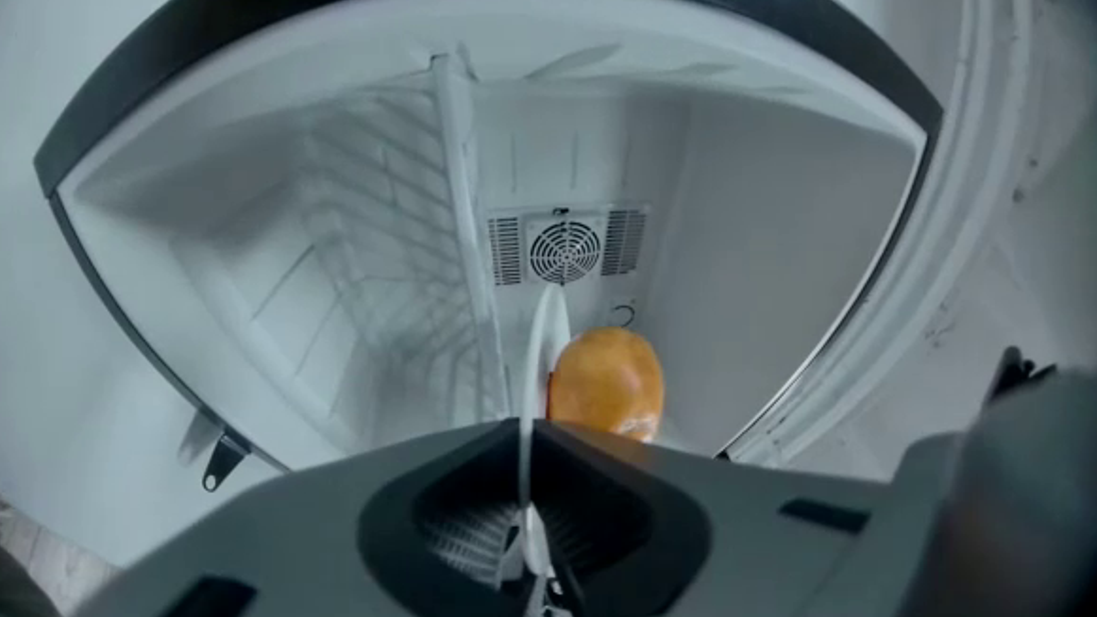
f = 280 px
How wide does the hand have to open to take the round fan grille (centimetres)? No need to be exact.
roughly 8 centimeters
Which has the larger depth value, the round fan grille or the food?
the round fan grille
